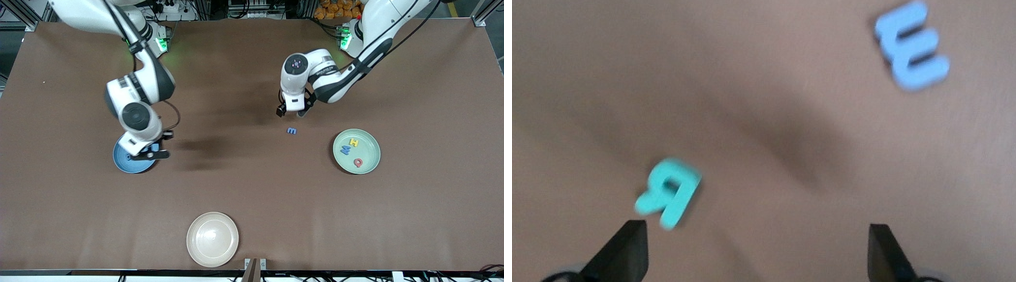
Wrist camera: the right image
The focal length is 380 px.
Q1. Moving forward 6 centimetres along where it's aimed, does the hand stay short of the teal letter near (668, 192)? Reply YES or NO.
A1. NO

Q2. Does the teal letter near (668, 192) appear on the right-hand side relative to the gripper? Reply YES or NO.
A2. NO

